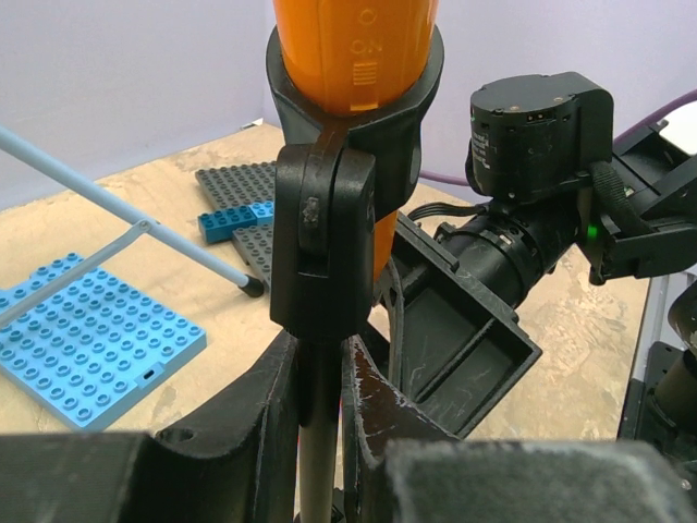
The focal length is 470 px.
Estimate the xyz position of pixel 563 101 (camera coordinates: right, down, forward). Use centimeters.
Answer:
(10.6, -7.9, 23.1)

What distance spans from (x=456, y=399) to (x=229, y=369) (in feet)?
0.899

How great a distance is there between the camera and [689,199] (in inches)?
10.13

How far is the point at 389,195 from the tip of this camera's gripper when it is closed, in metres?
0.059

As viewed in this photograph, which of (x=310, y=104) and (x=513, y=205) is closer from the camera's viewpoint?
(x=310, y=104)

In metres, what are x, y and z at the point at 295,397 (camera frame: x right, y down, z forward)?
(-0.013, 0.033, 0.114)

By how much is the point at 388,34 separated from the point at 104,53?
675mm

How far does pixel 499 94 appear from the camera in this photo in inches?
9.84

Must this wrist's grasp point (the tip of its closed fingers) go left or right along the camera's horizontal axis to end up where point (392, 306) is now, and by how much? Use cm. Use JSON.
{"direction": "right", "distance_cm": 2.9}

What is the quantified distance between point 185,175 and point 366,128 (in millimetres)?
664

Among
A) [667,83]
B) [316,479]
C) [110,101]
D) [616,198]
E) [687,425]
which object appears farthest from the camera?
[110,101]

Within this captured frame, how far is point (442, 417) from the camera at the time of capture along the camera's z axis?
19.2 cm

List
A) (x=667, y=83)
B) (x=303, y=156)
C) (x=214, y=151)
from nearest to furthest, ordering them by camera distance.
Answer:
(x=303, y=156) → (x=667, y=83) → (x=214, y=151)

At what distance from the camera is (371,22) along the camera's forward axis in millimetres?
86

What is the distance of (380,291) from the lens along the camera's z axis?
0.224m

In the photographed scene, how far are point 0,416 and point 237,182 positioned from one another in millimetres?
400

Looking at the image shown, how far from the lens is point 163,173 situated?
69.9 centimetres

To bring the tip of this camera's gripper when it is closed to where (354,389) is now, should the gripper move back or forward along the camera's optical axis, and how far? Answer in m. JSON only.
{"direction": "back", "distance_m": 0.053}

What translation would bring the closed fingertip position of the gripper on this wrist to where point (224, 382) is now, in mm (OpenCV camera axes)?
(-100, 81, 260)

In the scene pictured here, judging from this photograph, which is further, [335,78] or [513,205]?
[513,205]

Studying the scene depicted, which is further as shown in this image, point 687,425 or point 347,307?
point 687,425

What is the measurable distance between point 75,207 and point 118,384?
0.330 m

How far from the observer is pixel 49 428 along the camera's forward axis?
35.1cm

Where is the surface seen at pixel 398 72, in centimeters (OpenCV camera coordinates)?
(1.0, -3.8, 9.5)

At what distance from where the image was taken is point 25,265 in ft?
1.631

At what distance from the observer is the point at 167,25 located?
684mm

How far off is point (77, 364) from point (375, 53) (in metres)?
0.388
